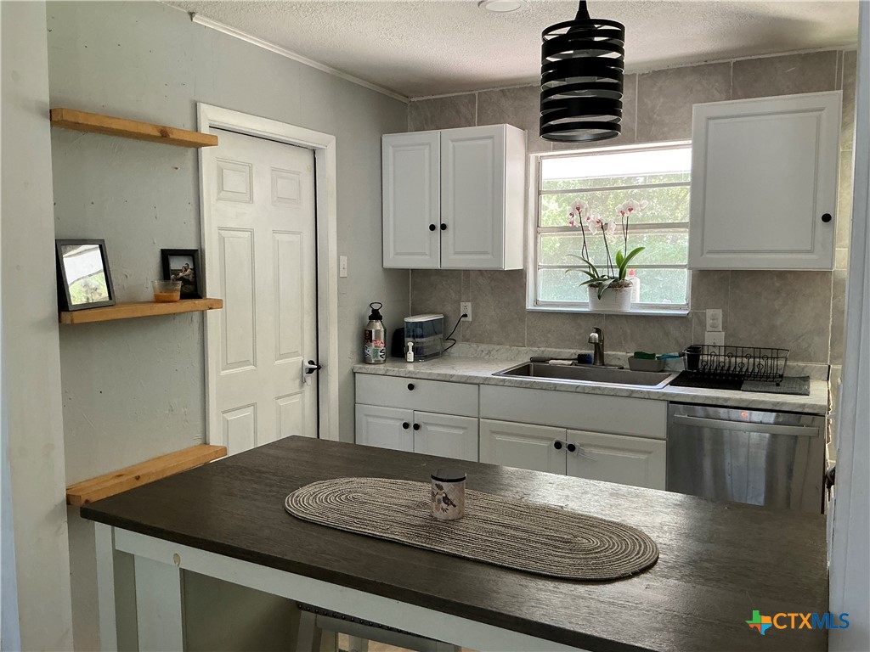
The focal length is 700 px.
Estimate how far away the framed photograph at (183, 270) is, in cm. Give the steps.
Opposite edges: (181, 249), (181, 298)
Physical size ~ 19.3 cm
Size in pixels = 298 - 249 = 49 px
Depth = focal length * physical size / size in pixels = 700 * 19.3 / 49 = 275.7 cm
